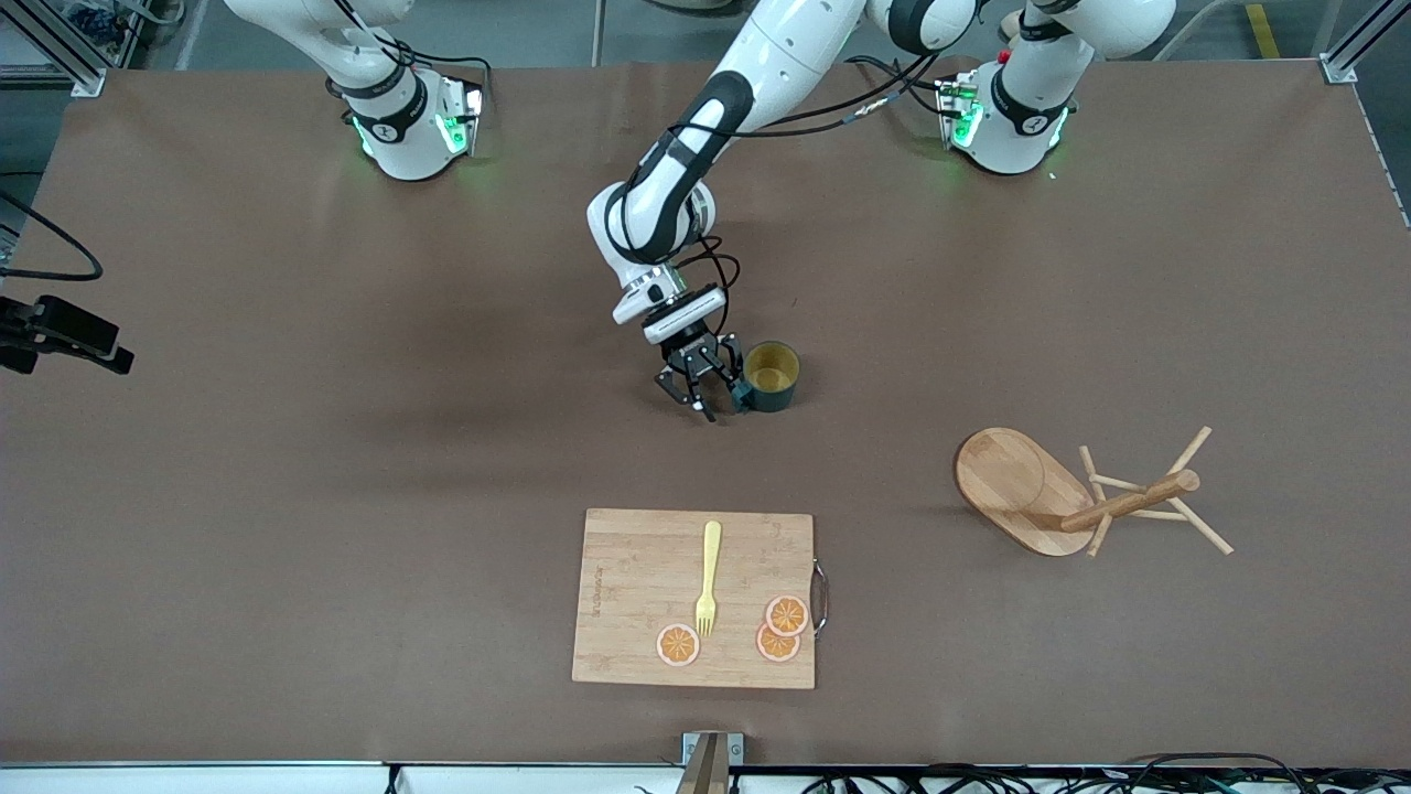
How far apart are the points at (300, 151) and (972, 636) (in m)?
1.388
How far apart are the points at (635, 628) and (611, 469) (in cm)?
23.5
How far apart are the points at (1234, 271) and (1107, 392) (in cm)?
33.8
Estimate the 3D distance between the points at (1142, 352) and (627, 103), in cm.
97.5
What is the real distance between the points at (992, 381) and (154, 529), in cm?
128.5
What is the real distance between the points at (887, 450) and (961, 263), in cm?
35.8
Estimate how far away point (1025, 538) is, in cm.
104.4
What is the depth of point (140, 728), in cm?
97.8
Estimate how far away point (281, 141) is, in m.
1.330
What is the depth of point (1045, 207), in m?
1.251
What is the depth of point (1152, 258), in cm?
121.0
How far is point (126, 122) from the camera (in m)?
1.345
